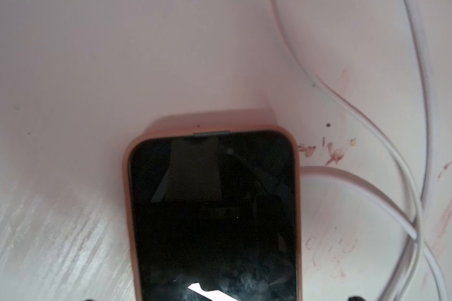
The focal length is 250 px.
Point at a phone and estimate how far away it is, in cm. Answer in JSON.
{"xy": [213, 188], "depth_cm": 10.8}
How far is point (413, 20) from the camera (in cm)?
12.6
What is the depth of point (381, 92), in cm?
12.8
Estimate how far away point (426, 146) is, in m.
0.135
